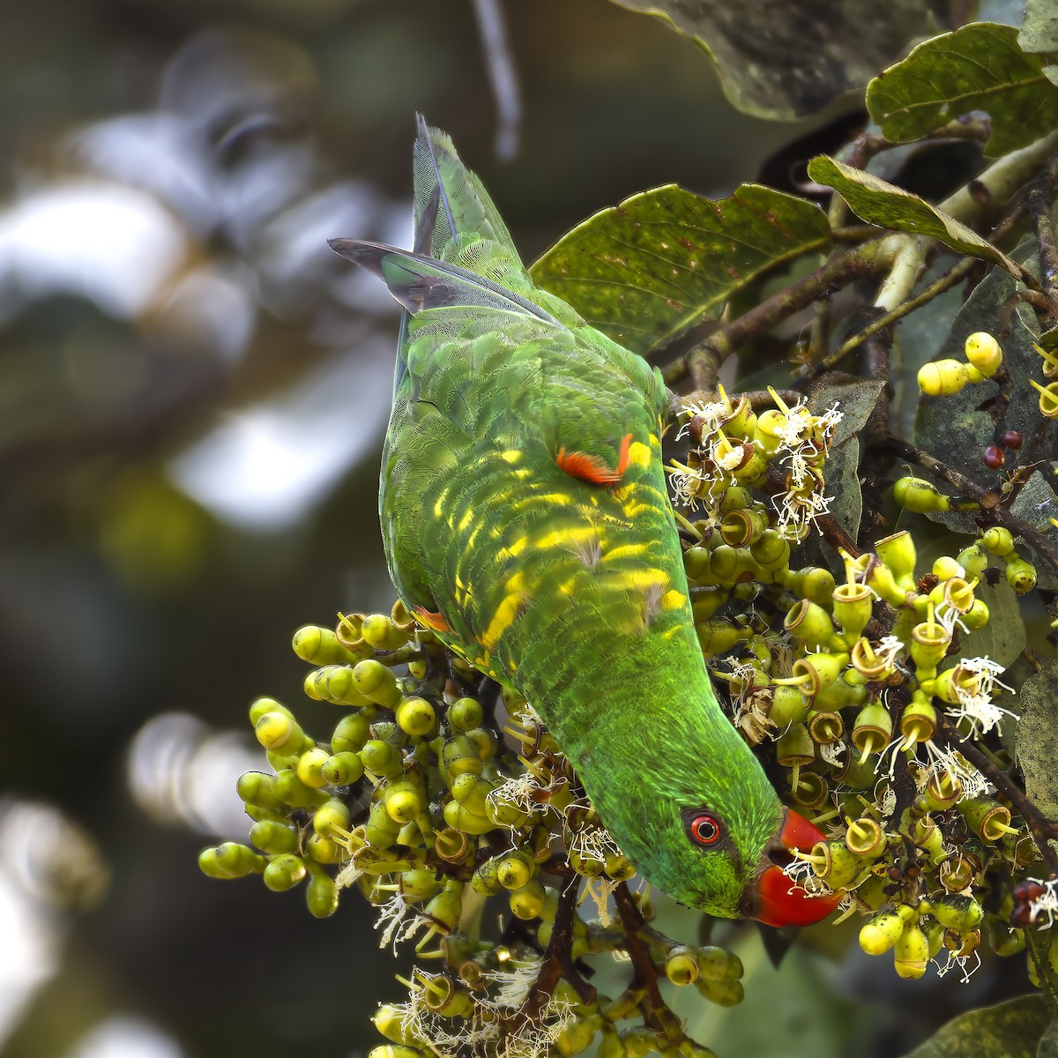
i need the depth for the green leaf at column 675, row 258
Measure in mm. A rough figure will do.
about 409 millimetres

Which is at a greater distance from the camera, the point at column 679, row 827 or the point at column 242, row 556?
the point at column 242, row 556

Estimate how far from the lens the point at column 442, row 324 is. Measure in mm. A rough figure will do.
about 419 millimetres

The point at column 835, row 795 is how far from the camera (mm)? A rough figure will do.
about 324 millimetres

